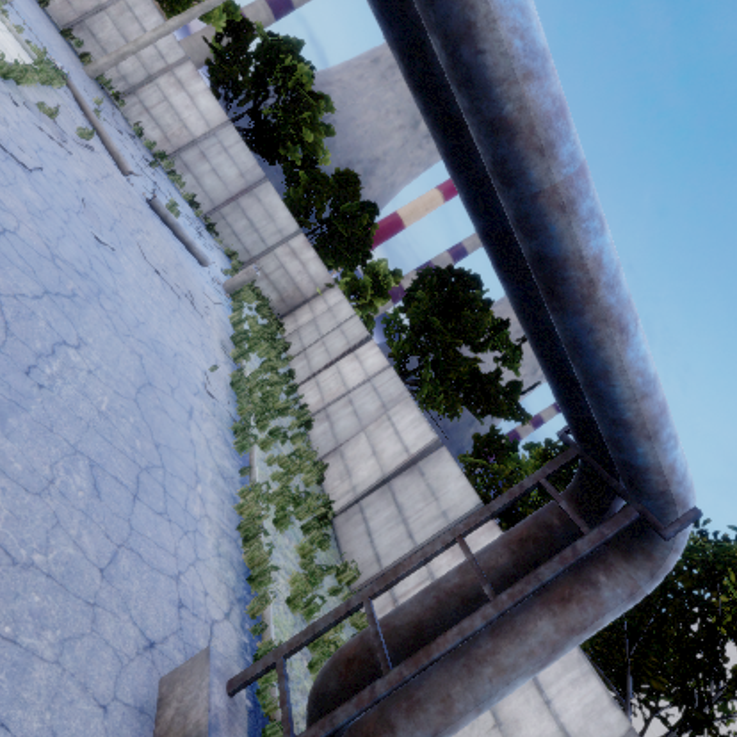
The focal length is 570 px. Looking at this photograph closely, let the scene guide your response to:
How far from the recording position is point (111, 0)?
81.5 ft

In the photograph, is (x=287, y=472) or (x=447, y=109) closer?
(x=447, y=109)

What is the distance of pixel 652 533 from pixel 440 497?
31.6ft

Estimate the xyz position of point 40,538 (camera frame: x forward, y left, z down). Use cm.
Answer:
(586, 303, 160)

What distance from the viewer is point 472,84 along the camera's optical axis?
10.1 feet

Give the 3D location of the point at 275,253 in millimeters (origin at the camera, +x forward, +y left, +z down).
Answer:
(30181, 4561, -5900)

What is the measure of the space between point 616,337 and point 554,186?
1189 mm

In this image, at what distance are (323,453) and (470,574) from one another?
13.3 meters

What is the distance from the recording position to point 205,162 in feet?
92.0

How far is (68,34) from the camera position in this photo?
24421mm

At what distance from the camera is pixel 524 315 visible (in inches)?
186

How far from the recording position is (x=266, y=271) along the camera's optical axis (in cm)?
3046

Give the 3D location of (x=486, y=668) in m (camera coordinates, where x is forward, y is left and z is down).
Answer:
(5.00, -1.08, 2.69)

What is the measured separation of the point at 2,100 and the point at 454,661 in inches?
547

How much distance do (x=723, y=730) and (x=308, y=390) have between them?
64.1 metres

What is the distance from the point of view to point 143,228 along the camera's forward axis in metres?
17.1

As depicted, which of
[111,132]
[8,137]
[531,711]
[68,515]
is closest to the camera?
[68,515]

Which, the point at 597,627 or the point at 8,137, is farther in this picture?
the point at 8,137

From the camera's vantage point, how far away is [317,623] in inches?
228

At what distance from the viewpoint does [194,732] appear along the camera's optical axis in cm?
526

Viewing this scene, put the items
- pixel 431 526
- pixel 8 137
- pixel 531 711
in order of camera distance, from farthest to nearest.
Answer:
pixel 431 526 → pixel 8 137 → pixel 531 711

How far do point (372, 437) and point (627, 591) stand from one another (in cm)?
1302

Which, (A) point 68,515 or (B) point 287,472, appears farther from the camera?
(B) point 287,472
